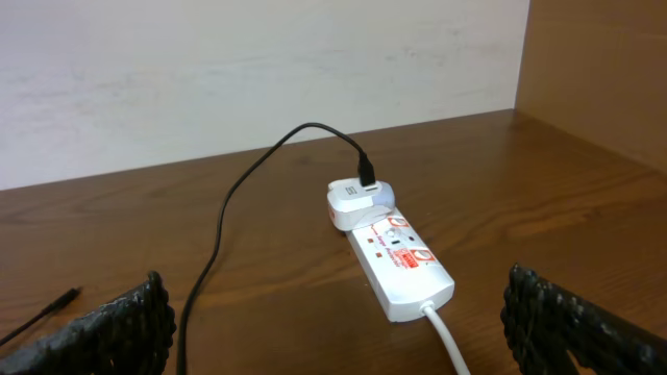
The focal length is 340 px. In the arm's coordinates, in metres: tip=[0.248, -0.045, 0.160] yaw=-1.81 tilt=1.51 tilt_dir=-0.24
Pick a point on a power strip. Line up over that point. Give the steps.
Power strip: pixel (411, 280)
Going straight down, the gripper lands: below the image
Error right in the image ≈ 0.057 m
Error up in the image ≈ 0.148 m
Image right, in the arm's axes = (cos(yaw), sin(yaw)) = (cos(-1.81), sin(-1.81)) = (-0.237, -0.972)
Image up, in the arm's axes = (-sin(yaw), cos(yaw)) = (0.972, -0.237)
Move = error right × image right + error up × image up = 0.057 × (-0.237, -0.972) + 0.148 × (0.972, -0.237) = (0.130, -0.090) m
Goal = tip + move = (0.248, -0.045) + (0.130, -0.090) = (0.378, -0.135) m
Length of the move = √(0.130² + (-0.090)²) = 0.158 m
Lined up before the move (within 0.02 m)? 0.158 ≥ 0.02, so no
